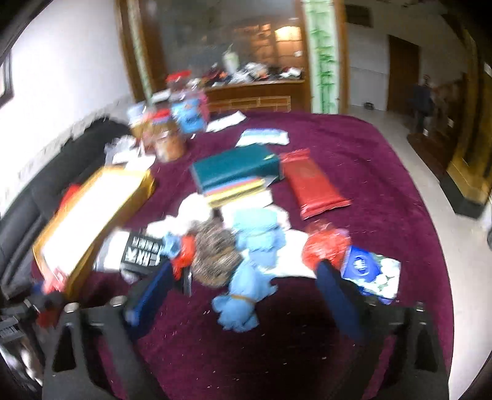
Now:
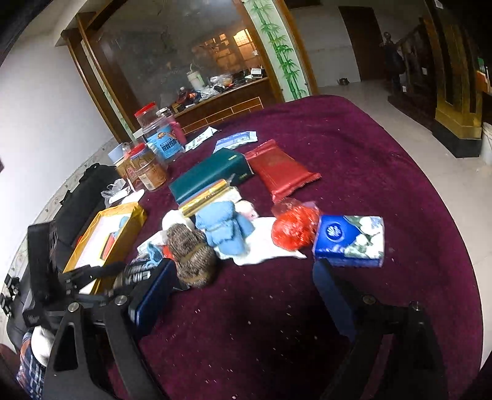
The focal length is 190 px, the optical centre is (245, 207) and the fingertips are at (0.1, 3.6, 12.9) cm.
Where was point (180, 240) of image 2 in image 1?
[212, 240]
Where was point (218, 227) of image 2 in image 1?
[258, 235]
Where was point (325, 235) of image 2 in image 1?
[352, 266]
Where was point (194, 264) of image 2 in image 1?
[220, 266]
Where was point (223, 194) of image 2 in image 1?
[255, 194]
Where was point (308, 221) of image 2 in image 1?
[339, 248]
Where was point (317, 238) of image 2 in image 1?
[345, 267]
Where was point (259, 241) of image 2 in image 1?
[289, 256]
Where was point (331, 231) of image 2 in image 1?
[358, 264]
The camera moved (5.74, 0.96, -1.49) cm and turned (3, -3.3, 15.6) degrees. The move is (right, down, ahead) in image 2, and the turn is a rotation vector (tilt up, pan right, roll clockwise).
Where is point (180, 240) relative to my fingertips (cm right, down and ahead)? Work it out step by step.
Same point in image 1: (212, 240)
Lens distortion: small
With the camera's turn undone = (212, 240) rotated by (-3, 3.3, -15.6) degrees = (234, 256)
Parallax in x = 234 - 180 = 54 px
Pixels from centre = 234 - 245 = -11 px
Depth = (focal length * move right - pixels from centre * move ahead) / parallax = (190 * 5.74 - (-11) * (-1.49)) / 54 = (1090.6 - 16.39) / 54 = 1074.21 / 54 = 19.9 cm
Right of the camera ~ -7.2 cm
Down from the camera ~ 3.7 cm
From the fingertips = (right, down, depth) - fingertips = (-7.2, 3.7, 19.9) - (0.1, 3.6, 12.9) = (-7.3, 0.1, 7.0) cm
Is that point where the fingertips would close? no
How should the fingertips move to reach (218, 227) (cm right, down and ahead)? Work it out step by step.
Same point in image 1: (258, 235)
Lens distortion: small
With the camera's turn undone = (258, 235) rotated by (-3, 3.3, -15.6) degrees = (278, 239)
Parallax in x = 278 - 218 = 60 px
Pixels from centre = 278 - 245 = 33 px
Depth = (focal length * move right - pixels from centre * move ahead) / parallax = (190 * 5.74 - 33 * (-1.49)) / 60 = (1090.6 - (-49.17)) / 60 = 1139.77 / 60 = 19.0 cm
Right of the camera = (x - centre x) * depth / focal length = (218 - 245) * 19.0 / 190 = -2.7 cm
Down from the camera = (y - centre y) * depth / focal length = (227 - 207) * 19.0 / 190 = 2.0 cm
From the fingertips = (right, down, depth) - fingertips = (-2.7, 2.0, 19.0) - (0.1, 3.6, 12.9) = (-2.8, -1.6, 6.1) cm
Is that point where the fingertips would close? no
